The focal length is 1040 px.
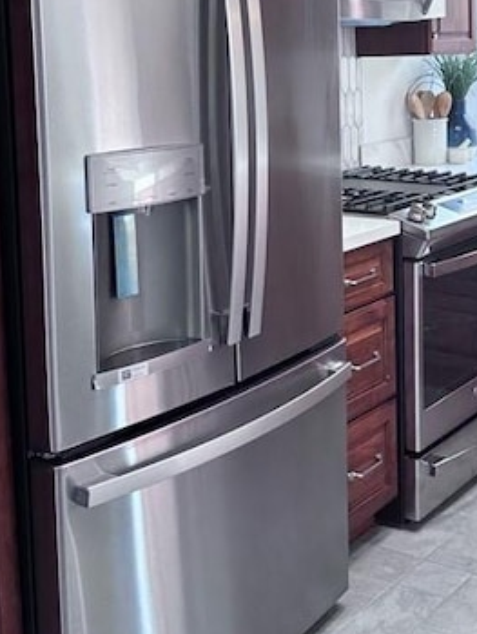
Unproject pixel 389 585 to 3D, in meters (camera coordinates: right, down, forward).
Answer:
(0.40, 0.70, 2.85)

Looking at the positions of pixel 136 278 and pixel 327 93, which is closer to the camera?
pixel 136 278

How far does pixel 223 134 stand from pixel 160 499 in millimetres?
712

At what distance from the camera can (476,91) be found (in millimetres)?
4555

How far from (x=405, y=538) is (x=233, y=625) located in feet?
2.96

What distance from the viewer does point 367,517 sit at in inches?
118

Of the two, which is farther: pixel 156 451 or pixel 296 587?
pixel 296 587

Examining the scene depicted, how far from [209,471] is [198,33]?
2.88ft

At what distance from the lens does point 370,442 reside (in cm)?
294

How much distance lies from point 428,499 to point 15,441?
60.3 inches

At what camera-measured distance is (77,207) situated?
1840mm

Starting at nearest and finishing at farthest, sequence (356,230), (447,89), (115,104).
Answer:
(115,104)
(356,230)
(447,89)

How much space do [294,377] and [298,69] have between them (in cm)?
70

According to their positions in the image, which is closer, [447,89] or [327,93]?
[327,93]

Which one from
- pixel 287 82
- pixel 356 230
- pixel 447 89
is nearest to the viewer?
pixel 287 82

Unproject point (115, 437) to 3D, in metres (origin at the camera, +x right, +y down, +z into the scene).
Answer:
(-0.22, 0.22, 2.04)

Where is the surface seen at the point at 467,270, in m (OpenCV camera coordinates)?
(0.70, -0.14, 3.14)

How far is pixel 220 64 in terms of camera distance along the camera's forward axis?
202cm

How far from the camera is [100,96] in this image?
1.83 metres

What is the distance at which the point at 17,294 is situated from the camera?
190cm

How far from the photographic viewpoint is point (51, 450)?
194 centimetres

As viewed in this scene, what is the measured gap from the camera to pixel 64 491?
77.1 inches

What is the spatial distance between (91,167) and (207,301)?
413 millimetres
